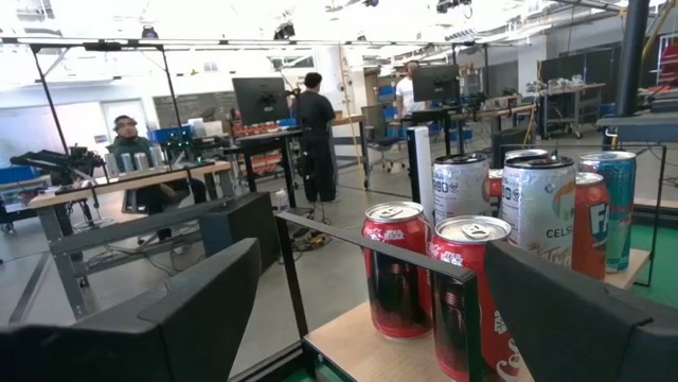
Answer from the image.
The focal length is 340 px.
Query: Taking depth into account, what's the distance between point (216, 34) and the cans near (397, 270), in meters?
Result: 4.35 meters
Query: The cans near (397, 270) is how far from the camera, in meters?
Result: 0.31 meters
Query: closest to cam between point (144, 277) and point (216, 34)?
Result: point (144, 277)
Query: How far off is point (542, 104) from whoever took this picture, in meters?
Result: 3.94 meters
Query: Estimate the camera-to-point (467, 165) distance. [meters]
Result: 0.34 meters
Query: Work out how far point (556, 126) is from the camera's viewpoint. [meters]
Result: 3.98 meters
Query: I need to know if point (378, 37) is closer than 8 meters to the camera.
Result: yes
